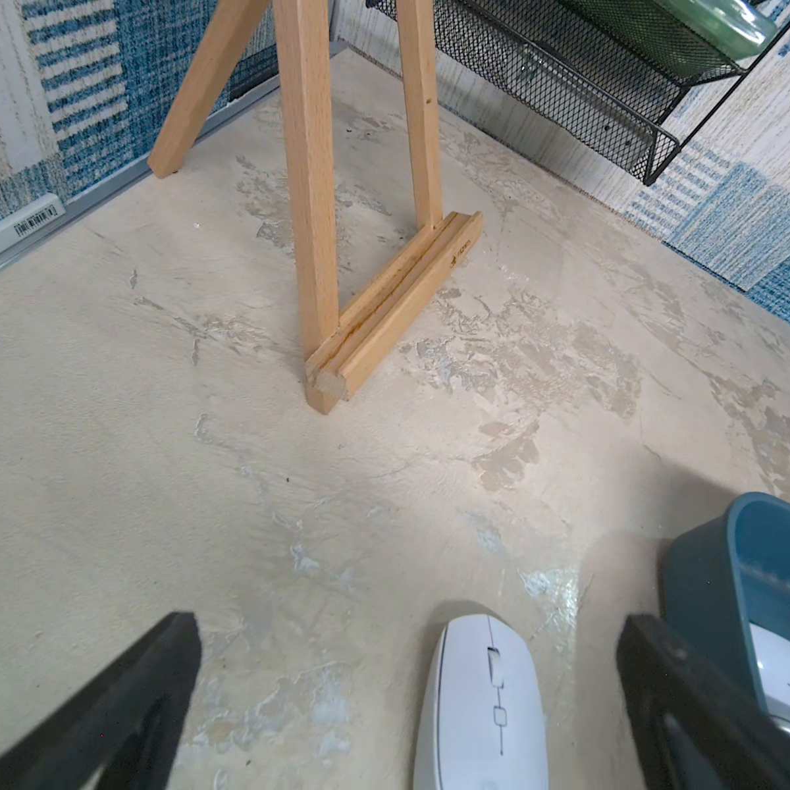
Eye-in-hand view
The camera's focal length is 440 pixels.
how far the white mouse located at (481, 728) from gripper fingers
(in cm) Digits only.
13.4
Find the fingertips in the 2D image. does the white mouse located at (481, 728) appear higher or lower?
lower
